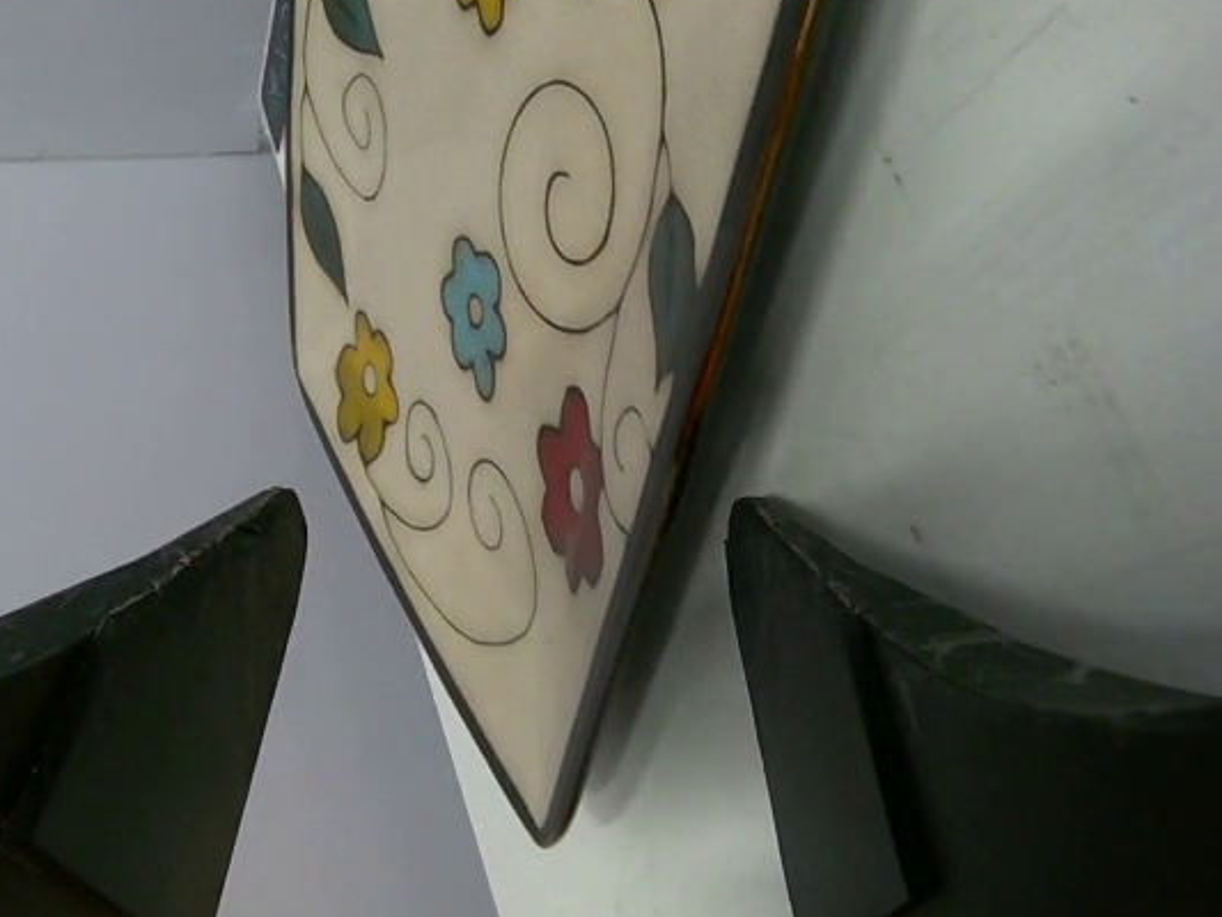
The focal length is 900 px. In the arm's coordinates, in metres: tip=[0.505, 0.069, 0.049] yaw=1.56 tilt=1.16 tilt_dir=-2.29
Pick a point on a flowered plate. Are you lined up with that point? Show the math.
Flowered plate: pixel (549, 49)
Going straight down, the gripper lands at: (615, 495)
Error right in the image ~ -0.025 m
Error up in the image ~ 0.077 m
Image right, in the arm's axes = (cos(yaw), sin(yaw)) = (cos(1.56), sin(1.56)) = (0.011, 1.000)
Image up, in the arm's axes = (-sin(yaw), cos(yaw)) = (-1.000, 0.011)
Move = error right * image right + error up * image up = -0.025 * (0.011, 1.000) + 0.077 * (-1.000, 0.011) = (-0.077, -0.024) m
New position = tip + move = (0.505, 0.069) + (-0.077, -0.024) = (0.428, 0.045) m
Distance to move = sqrt((-0.077)**2 + (-0.024)**2) = 0.081 m
Lined up (within 0.02 m)? 0.081 >= 0.02, so no
